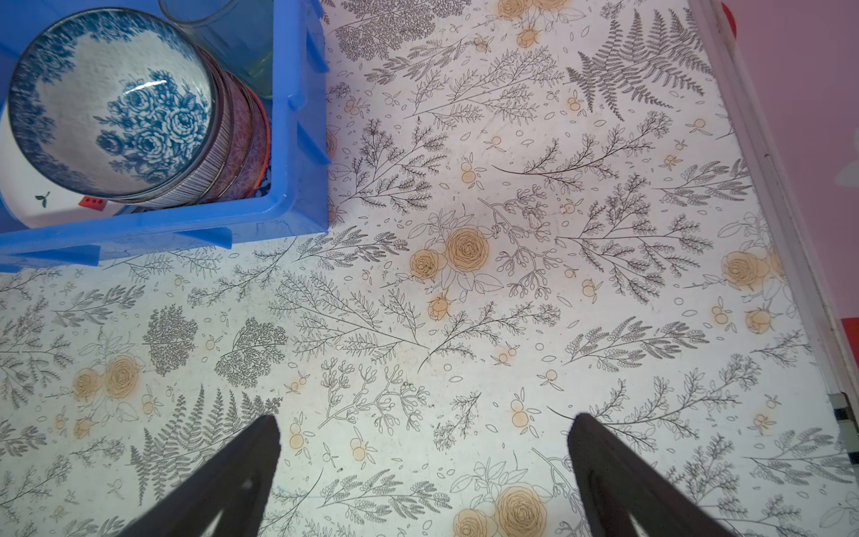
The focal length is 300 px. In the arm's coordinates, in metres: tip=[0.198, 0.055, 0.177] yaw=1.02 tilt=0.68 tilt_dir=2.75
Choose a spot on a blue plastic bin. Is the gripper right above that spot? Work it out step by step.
Blue plastic bin: pixel (291, 211)
Going straight down, the gripper lands at: (446, 366)
Gap right in the picture ≈ -0.107 m
Gap up in the picture ≈ 0.108 m
Picture right, in the arm's axes = (cos(yaw), sin(yaw)) = (cos(1.02), sin(1.02)) = (0.523, 0.852)
Picture up, in the arm's axes = (-sin(yaw), cos(yaw)) = (-0.852, 0.523)
Move = gap right * picture right + gap up * picture up = -0.107 * (0.523, 0.852) + 0.108 * (-0.852, 0.523) = (-0.148, -0.035) m
Target = tip + move = (0.198, 0.055) + (-0.148, -0.035) = (0.050, 0.020) m
Length of the move = sqrt((-0.148)^2 + (-0.035)^2) = 0.152 m
Lined up (within 0.02 m)? 0.152 >= 0.02, so no
